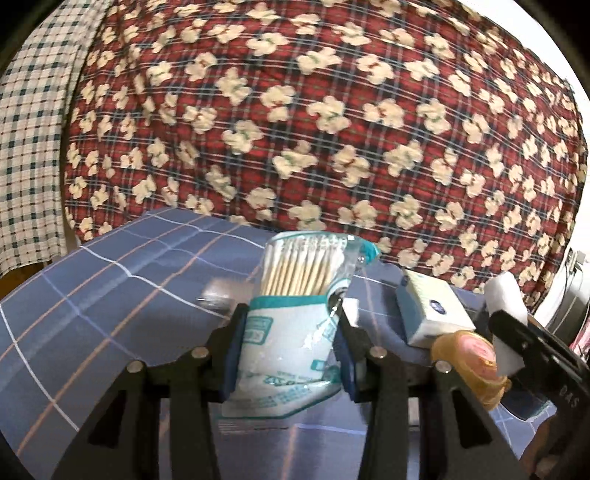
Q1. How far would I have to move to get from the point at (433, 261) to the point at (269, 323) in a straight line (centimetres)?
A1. 49.7 centimetres

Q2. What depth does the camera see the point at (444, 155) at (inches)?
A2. 13.1 inches

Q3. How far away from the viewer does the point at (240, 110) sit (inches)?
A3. 14.0 inches

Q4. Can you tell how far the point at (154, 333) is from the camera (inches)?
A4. 7.0 inches

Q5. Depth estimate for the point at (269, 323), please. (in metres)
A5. 0.092 metres

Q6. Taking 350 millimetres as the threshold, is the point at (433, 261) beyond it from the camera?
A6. yes

